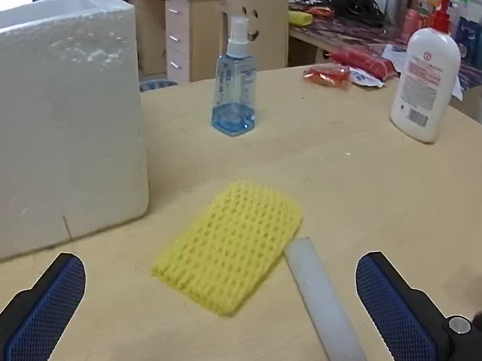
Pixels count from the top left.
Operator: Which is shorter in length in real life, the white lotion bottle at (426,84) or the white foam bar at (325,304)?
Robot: the white foam bar
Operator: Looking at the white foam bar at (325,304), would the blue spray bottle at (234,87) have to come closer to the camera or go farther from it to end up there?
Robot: closer
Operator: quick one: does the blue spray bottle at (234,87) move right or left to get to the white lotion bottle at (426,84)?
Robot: right
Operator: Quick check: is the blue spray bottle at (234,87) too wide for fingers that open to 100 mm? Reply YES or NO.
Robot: NO
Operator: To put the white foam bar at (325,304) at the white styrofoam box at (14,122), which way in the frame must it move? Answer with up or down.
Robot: up
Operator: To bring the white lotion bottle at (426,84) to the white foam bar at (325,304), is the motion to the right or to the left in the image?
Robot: left
